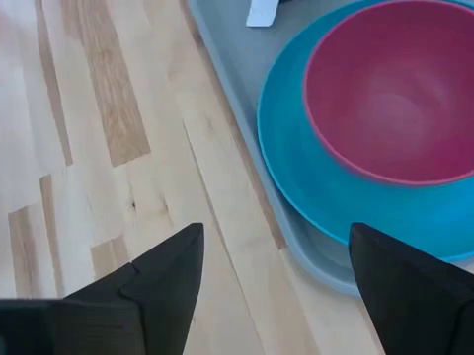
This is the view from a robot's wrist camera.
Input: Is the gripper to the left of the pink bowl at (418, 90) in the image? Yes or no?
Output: Yes.
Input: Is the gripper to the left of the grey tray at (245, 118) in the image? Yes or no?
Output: No.
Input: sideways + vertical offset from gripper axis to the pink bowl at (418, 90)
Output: 14.3 centimeters to the right and 3.1 centimeters up.
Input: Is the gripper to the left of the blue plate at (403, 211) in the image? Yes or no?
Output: Yes.
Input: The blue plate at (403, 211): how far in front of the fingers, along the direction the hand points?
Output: Approx. 15.7 centimeters.
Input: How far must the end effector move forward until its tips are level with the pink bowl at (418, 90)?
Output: Approx. 20.2 centimeters.
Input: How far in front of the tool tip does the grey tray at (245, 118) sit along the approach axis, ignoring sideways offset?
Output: Approx. 21.8 centimeters.
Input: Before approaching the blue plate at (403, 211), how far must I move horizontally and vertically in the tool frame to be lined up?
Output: 12.6 centimeters to the right and 6.8 centimeters down.
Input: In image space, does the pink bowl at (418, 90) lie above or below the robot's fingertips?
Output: Above.
